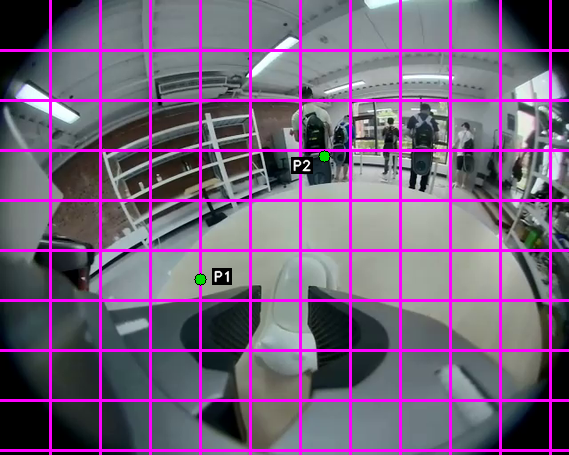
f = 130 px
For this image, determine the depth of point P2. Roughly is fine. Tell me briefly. Depth: 143 cm.
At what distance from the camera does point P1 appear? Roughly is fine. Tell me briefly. Around 26 cm.
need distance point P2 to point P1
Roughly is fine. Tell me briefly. Looks like 159 cm.
